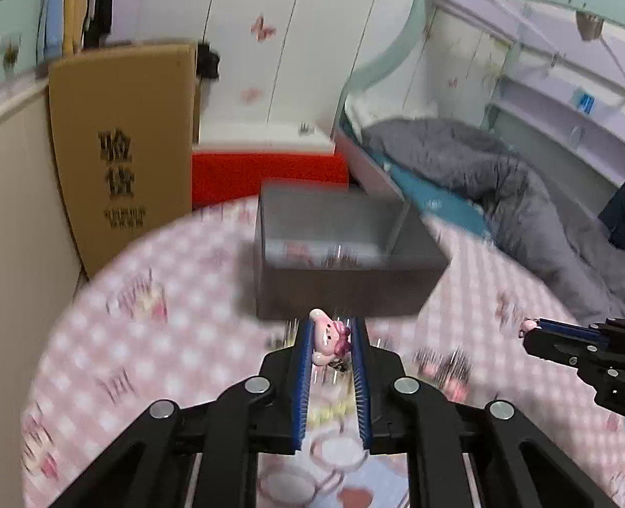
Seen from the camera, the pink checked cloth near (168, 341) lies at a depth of 20.3 centimeters.
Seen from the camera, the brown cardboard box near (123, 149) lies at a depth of 74.1 centimeters.
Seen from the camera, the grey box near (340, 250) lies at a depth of 31.1 centimeters.
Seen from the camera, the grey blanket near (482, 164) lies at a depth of 108.8 centimeters.
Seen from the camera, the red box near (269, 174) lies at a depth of 135.8 centimeters.
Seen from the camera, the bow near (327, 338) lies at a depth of 12.9 centimeters.
